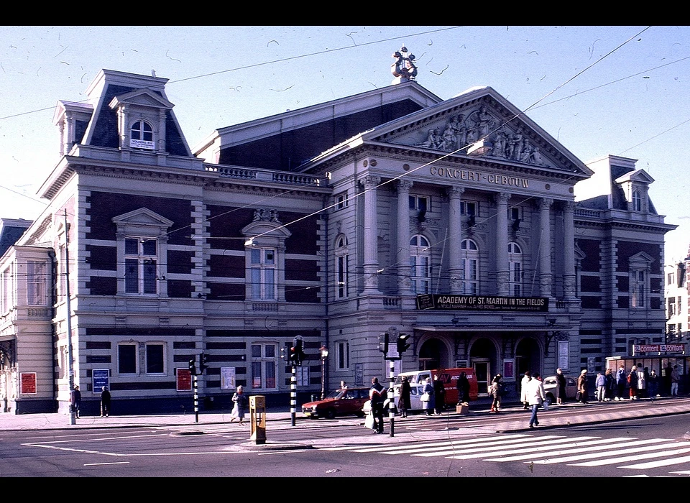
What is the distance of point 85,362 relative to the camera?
42719 mm

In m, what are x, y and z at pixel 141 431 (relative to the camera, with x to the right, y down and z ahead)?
(-8.24, 7.30, 33.28)

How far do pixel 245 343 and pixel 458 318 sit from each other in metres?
12.8

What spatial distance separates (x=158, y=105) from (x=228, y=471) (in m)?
32.0

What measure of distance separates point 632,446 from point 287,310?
1183 inches

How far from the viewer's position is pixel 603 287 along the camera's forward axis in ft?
211

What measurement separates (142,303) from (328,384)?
12906mm

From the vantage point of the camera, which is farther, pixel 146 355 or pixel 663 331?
pixel 663 331

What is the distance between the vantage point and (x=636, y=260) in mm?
65312

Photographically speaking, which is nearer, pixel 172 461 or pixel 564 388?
pixel 172 461

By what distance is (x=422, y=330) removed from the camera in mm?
47812

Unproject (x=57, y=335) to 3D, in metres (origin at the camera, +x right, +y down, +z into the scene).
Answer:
(-16.79, 4.90, 47.97)

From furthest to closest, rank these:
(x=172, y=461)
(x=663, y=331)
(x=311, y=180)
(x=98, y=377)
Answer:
1. (x=663, y=331)
2. (x=311, y=180)
3. (x=98, y=377)
4. (x=172, y=461)

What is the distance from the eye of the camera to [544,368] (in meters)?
53.3

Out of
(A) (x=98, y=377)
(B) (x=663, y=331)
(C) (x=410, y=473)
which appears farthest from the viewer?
(B) (x=663, y=331)

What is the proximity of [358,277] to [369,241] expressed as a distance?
235 cm

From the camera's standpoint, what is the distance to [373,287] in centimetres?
4681

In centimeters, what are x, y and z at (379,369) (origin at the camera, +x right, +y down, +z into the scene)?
(198, 671, 4656)

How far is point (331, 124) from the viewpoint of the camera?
179 ft

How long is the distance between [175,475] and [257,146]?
3750cm

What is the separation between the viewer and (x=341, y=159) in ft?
162

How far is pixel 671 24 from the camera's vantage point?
5.41m
